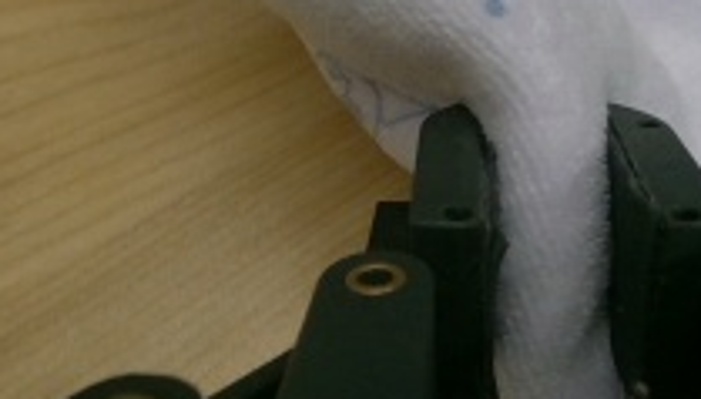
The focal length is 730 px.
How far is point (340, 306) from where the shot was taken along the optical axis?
6.9 cm

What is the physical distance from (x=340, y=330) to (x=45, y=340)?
90 millimetres

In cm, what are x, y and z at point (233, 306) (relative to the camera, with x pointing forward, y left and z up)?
(14.3, 2.1, -2.0)

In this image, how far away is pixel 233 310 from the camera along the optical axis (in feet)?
0.469

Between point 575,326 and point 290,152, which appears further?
point 290,152

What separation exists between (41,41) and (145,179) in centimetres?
4.1

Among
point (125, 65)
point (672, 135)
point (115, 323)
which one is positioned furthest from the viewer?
point (125, 65)

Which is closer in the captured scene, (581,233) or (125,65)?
(581,233)

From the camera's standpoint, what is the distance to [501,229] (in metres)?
0.090

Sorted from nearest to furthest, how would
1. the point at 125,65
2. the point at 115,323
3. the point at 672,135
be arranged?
the point at 672,135, the point at 115,323, the point at 125,65

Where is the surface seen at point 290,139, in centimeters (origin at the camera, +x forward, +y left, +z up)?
(15.9, 1.2, 1.3)

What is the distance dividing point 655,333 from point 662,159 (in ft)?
0.066

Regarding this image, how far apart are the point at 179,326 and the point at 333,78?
2.16 inches

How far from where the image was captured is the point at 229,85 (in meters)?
0.164

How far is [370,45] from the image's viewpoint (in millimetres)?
95

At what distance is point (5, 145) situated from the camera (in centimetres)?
15.4

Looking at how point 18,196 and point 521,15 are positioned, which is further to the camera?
point 18,196

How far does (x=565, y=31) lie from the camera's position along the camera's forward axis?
0.292 feet

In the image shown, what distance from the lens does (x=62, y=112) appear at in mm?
158

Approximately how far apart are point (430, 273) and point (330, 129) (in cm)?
9.2

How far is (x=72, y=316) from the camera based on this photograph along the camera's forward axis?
0.141 m

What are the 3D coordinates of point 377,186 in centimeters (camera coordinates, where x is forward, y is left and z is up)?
(15.5, -0.6, 0.3)

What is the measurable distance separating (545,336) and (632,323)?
0.039ft
